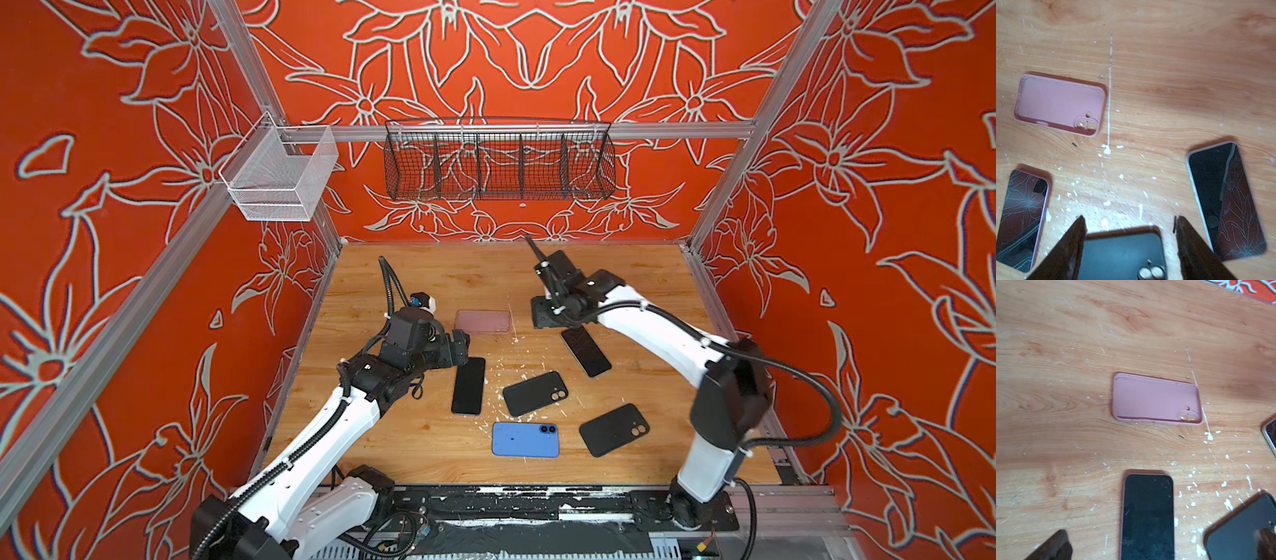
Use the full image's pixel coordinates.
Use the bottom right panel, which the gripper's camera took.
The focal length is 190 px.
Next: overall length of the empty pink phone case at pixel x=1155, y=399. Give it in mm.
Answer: 155 millimeters
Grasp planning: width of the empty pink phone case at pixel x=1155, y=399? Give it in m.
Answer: 0.077 meters
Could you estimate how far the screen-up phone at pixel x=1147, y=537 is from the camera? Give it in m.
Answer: 0.245 meters
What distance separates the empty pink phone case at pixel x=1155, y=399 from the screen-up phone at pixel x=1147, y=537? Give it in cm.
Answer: 19.2 centimeters
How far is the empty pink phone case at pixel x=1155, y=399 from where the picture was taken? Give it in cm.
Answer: 31.8 centimeters
